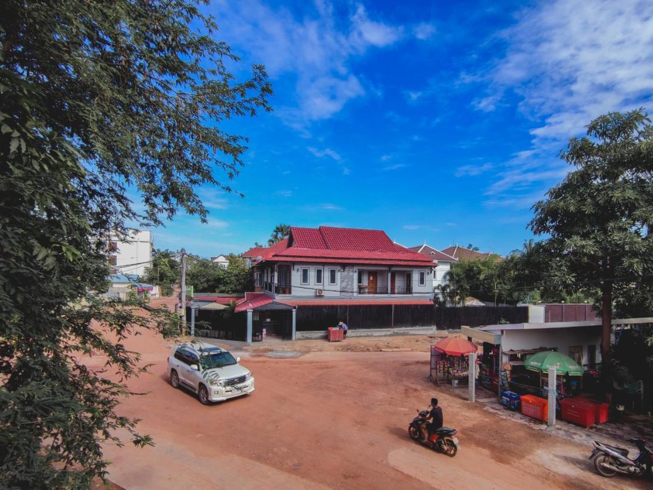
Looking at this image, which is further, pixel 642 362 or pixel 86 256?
pixel 642 362

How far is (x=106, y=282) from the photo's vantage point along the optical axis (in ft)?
16.1

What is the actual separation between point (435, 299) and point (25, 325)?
3129 centimetres

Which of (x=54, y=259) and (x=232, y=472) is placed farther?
(x=232, y=472)

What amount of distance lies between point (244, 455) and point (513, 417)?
8241 mm

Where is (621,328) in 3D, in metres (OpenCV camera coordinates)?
(14.98, 4.27, 17.30)

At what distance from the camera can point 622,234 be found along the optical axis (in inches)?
377

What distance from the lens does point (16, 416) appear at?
295cm

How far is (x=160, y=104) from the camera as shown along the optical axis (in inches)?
225

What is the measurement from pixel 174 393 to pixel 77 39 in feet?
37.2

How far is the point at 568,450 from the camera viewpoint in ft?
28.1

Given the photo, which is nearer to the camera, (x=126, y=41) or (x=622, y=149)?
(x=126, y=41)

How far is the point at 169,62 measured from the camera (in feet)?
18.6

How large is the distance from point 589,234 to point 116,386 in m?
12.3

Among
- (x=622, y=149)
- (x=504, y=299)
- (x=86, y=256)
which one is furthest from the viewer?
(x=504, y=299)

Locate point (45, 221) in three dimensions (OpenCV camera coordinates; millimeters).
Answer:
(-2776, -232, 3516)

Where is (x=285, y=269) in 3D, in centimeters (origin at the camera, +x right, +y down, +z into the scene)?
(-292, 177, 2531)

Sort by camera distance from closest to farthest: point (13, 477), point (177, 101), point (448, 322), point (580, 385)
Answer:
point (13, 477)
point (177, 101)
point (580, 385)
point (448, 322)

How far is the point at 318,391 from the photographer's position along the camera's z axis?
12764 mm

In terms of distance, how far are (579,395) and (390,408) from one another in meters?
6.88

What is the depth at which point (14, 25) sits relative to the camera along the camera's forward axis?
3898 millimetres

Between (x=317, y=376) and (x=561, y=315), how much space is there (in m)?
17.6

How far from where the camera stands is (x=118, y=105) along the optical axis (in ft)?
17.4
